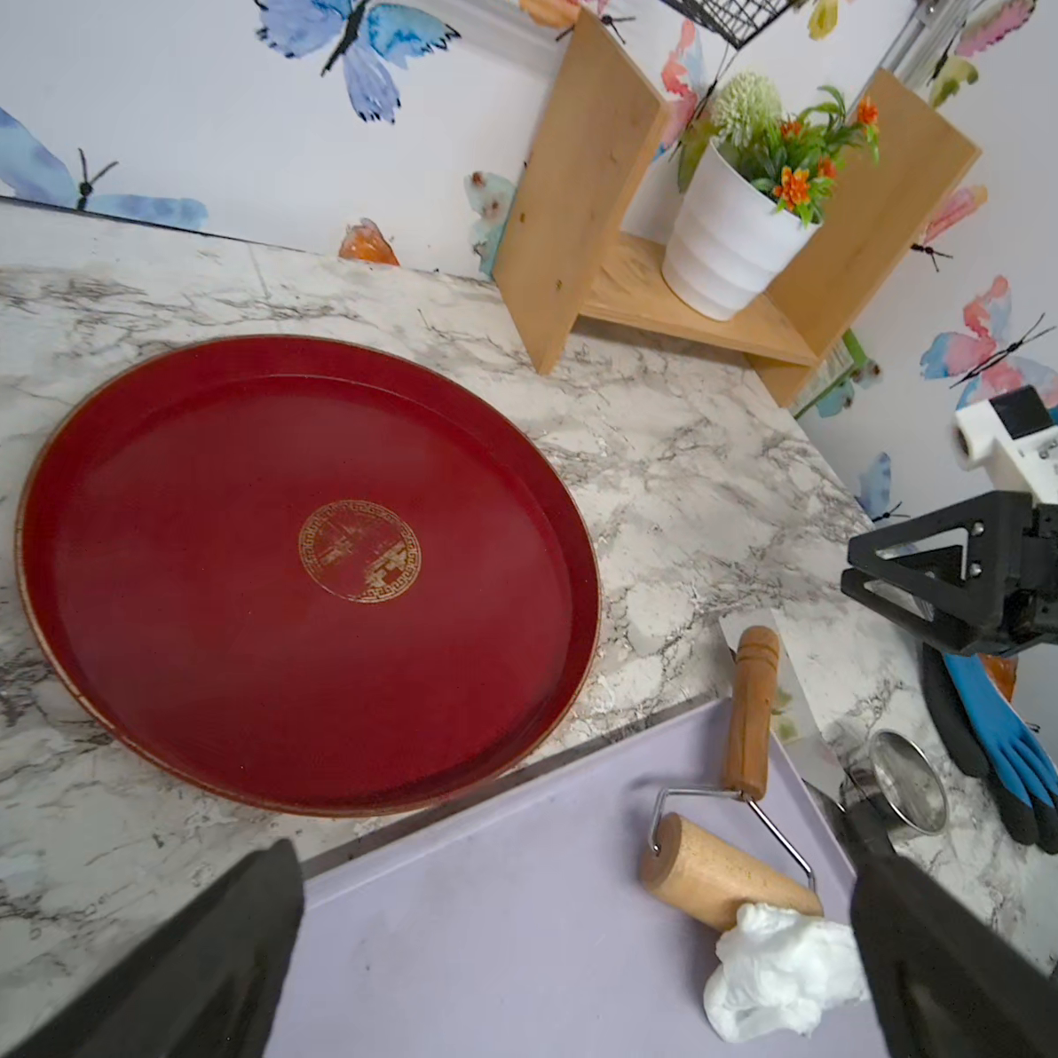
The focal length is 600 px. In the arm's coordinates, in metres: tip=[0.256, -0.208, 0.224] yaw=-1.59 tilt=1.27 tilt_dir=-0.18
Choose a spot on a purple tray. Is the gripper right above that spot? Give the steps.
Purple tray: at (486, 941)
Where the gripper would land: (331, 1038)
Gap right in the picture ≈ 0.060 m
Gap up in the picture ≈ 0.036 m
Picture right, in the arm's axes = (cos(yaw), sin(yaw)) = (cos(-1.59), sin(-1.59)) = (-0.019, -1.000)
Picture up, in the arm's axes = (-sin(yaw), cos(yaw)) = (1.000, -0.019)
Move = gap right × picture right + gap up × picture up = 0.060 × (-0.019, -1.000) + 0.036 × (1.000, -0.019) = (0.035, -0.061) m
Target = tip + move = (0.256, -0.208) + (0.035, -0.061) = (0.291, -0.269) m
Length of the move = √(0.035² + (-0.061)²) = 0.070 m
Lined up (within 0.02 m)? 0.070 ≥ 0.02, so no
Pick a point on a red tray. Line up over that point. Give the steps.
Red tray: at (309, 560)
Where the gripper would land: (331, 1038)
Gap right in the picture ≈ -0.068 m
Gap up in the picture ≈ 0.198 m
Picture right, in the arm's axes = (cos(yaw), sin(yaw)) = (cos(-1.59), sin(-1.59)) = (-0.019, -1.000)
Picture up, in the arm's axes = (-sin(yaw), cos(yaw)) = (1.000, -0.019)
Move = gap right × picture right + gap up × picture up = -0.068 × (-0.019, -1.000) + 0.198 × (1.000, -0.019) = (0.199, 0.064) m
Target = tip + move = (0.256, -0.208) + (0.199, 0.064) = (0.455, -0.144) m
Length of the move = √(0.199² + 0.064²) = 0.209 m
Lined up to begin with (within 0.02 m)? 0.209 ≥ 0.02, so no
